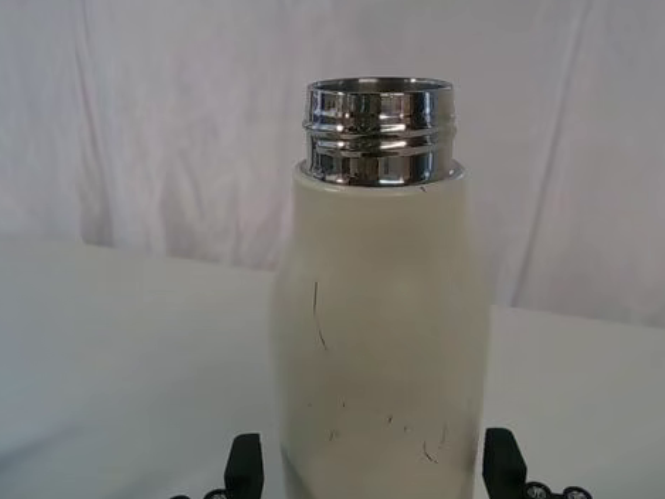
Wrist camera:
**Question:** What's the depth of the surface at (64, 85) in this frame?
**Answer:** 27.0 inches

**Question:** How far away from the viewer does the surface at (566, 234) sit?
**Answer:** 20.0 inches

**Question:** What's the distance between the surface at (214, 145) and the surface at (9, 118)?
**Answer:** 12.0 inches

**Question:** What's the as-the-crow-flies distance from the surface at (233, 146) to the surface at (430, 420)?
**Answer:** 20.5 inches

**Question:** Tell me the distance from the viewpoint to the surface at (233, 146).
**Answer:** 24.7 inches

